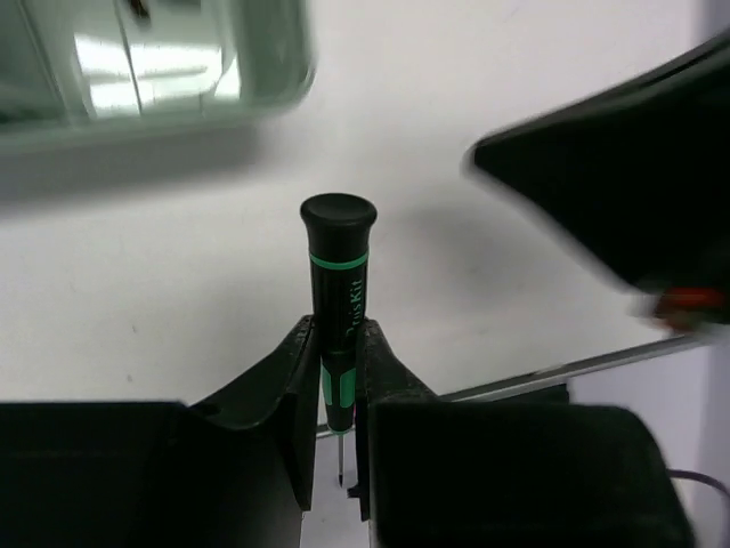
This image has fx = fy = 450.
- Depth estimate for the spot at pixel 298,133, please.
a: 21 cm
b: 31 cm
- b: 31 cm
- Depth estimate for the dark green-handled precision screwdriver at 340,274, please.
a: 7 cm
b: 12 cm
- b: 12 cm
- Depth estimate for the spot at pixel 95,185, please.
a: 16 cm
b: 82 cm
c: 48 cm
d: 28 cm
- d: 28 cm
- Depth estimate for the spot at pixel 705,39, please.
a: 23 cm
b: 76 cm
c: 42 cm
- c: 42 cm
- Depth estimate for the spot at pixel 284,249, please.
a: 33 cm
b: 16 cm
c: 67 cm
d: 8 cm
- a: 33 cm
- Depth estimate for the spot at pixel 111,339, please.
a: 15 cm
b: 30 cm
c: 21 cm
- b: 30 cm
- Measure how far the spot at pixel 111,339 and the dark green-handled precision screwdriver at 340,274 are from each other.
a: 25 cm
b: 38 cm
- a: 25 cm
